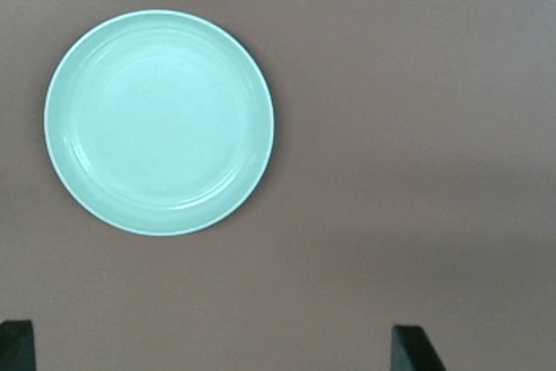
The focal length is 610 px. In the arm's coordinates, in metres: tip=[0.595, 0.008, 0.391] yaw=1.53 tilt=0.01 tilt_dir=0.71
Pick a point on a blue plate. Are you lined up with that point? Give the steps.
Blue plate: pixel (157, 106)
Going straight down, the gripper lands at: (238, 130)
Offset right in the image ≈ -0.073 m
Offset up in the image ≈ 0.022 m
Image right, in the arm's axes = (cos(yaw), sin(yaw)) = (cos(1.53), sin(1.53)) = (0.041, 0.999)
Image up, in the arm's axes = (-sin(yaw), cos(yaw)) = (-0.999, 0.041)
Move = offset right × image right + offset up × image up = -0.073 × (0.041, 0.999) + 0.022 × (-0.999, 0.041) = (-0.025, -0.072) m
Goal = tip + move = (0.595, 0.008) + (-0.025, -0.072) = (0.570, -0.064) m
Distance to move = √((-0.025)² + (-0.072)²) = 0.076 m
Lined up (within 0.02 m)? 0.076 ≥ 0.02, so no
